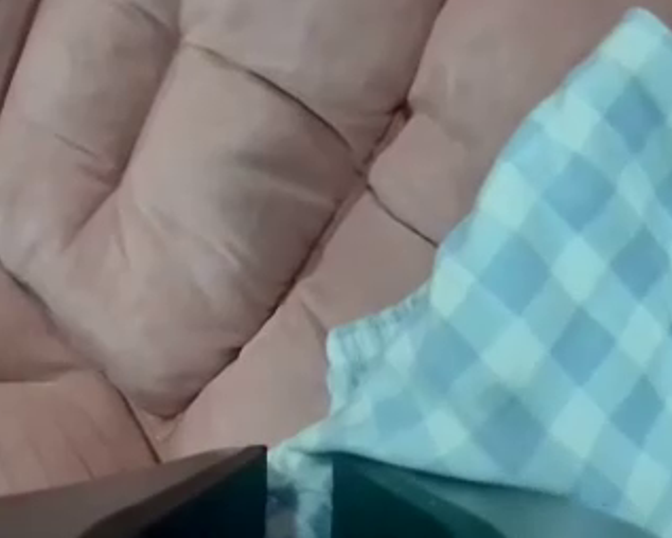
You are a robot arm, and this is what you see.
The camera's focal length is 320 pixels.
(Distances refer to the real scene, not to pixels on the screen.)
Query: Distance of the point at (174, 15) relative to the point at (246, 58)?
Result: 63 mm
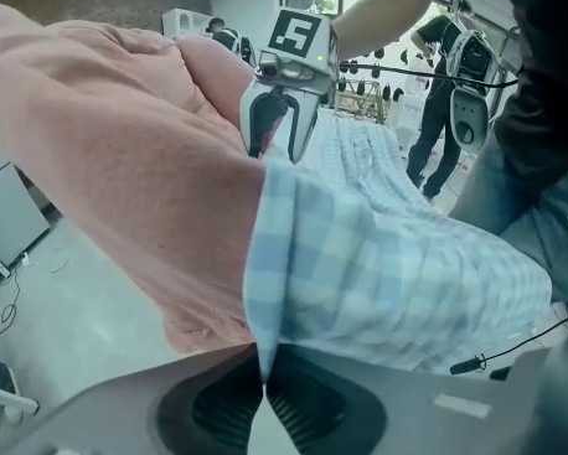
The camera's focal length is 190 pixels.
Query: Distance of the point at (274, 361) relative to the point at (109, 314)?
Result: 898 mm
